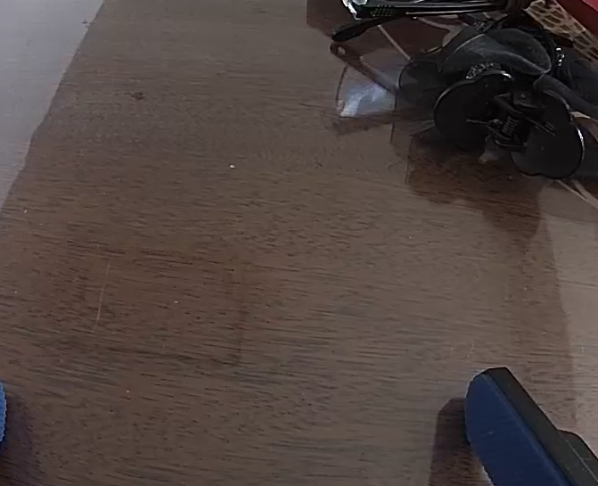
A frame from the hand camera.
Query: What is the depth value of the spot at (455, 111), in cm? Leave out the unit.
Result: 15.3
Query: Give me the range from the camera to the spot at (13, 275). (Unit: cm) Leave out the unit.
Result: 12.7
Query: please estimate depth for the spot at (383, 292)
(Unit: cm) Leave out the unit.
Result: 13.6
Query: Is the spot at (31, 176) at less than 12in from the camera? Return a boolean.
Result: True
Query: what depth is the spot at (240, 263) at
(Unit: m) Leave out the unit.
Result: 0.136
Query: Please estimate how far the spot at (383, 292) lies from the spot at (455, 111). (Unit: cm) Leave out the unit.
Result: 5.8
